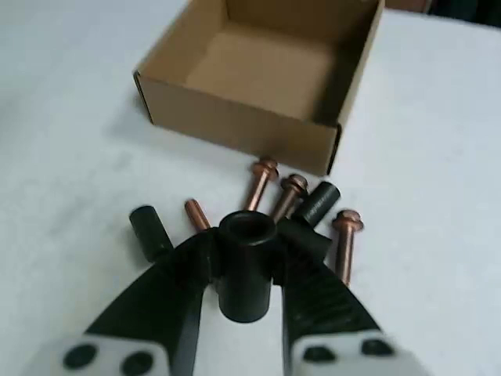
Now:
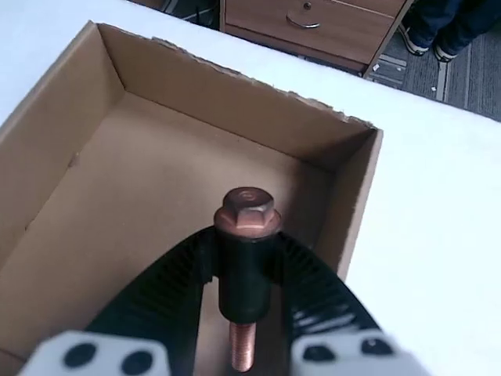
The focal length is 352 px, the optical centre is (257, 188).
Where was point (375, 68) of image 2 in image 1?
hidden
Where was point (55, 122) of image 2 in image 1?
[201, 19]
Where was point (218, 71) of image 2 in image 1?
out of view
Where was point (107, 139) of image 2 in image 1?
[220, 43]
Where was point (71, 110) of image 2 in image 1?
[207, 17]
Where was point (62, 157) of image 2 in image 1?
[199, 45]
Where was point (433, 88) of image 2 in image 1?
hidden
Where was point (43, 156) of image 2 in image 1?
[194, 36]
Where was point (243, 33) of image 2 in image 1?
hidden
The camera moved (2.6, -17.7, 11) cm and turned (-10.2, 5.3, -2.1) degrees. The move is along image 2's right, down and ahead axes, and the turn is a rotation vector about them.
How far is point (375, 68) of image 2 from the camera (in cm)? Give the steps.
Match in image 1: hidden, so can't triangulate
Depth by eye ≈ 125.6 cm
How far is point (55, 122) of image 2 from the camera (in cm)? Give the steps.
Match in image 1: (201, 19)
Lens distortion: small
With the camera's turn undone = (201, 19) rotated by (10.2, -5.3, 2.1) degrees = (167, -74)
Disparity in y = -74 − 122 = -196 px
Pixels from centre = -74 − 188 = -262 px
Depth = (focal length × move down − pixels from centre × move ahead) / disparity = (352 × (-17.7) − (-262) × 11) / (-196) = (-6230.4 − (-2882)) / (-196) = -3348.4 / (-196) = 17.1 cm
